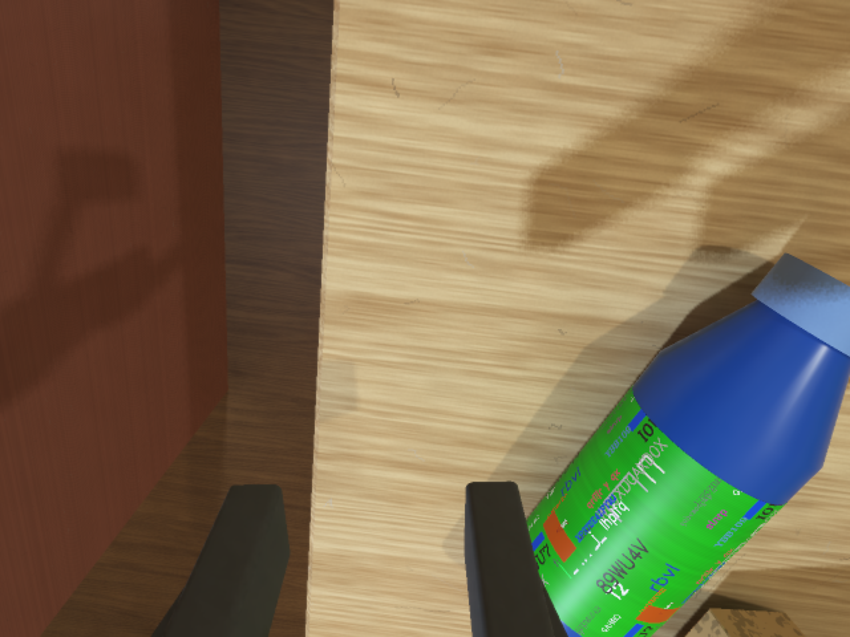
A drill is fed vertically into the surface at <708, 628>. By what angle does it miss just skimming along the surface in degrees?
around 19°
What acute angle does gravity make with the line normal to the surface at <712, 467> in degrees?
around 25°
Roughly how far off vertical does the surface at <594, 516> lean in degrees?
around 34°
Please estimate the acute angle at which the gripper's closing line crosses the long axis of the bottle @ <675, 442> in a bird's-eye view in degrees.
around 61°
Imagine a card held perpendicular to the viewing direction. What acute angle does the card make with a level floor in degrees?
around 22°
